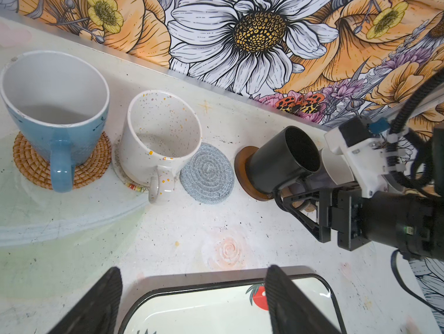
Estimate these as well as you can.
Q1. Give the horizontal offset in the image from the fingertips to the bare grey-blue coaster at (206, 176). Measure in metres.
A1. Approximately 0.024 metres right.

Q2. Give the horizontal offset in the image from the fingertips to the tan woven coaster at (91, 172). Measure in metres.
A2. Approximately 0.135 metres left.

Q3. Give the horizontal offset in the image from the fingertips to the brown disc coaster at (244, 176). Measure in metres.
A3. Approximately 0.096 metres right.

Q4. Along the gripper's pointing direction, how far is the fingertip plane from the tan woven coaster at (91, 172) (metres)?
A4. Something like 0.171 metres.

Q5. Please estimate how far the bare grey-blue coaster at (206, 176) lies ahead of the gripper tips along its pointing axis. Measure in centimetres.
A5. That'd be 23.7 centimetres.

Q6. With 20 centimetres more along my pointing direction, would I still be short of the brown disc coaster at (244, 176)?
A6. Yes

